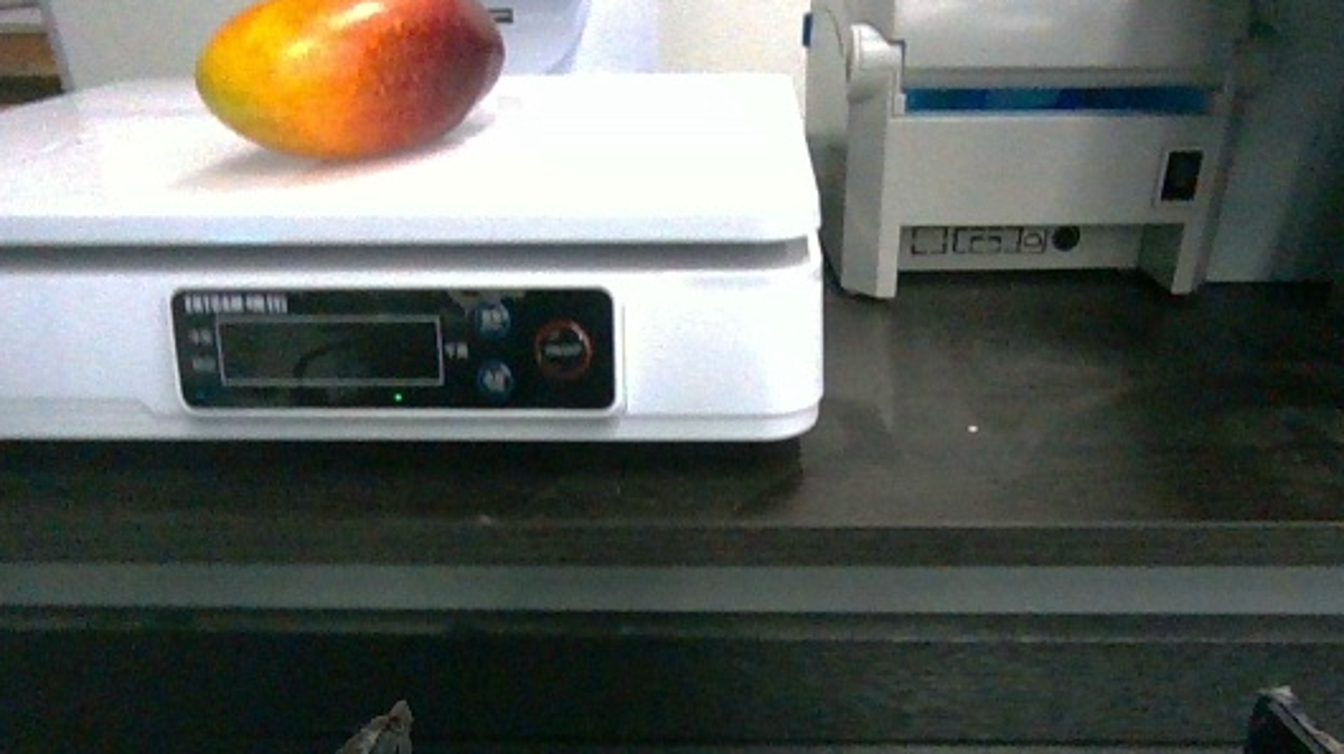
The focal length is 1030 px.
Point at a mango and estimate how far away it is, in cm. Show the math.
Position in the image: (356, 64)
Edges: (213, 113), (490, 21)
Span in pixels = sqrt((490 - 213)^2 + (113 - 21)^2) = 292 px
True span: about 10.0 cm
Distance from the camera = focal length * true span / span in pixels = 1030 * 10.0 / 292 = 35.3 cm
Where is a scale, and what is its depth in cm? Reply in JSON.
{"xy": [593, 262], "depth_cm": 30.9}
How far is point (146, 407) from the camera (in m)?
0.327
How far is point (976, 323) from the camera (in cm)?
46.4
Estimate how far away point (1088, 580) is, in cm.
32.5
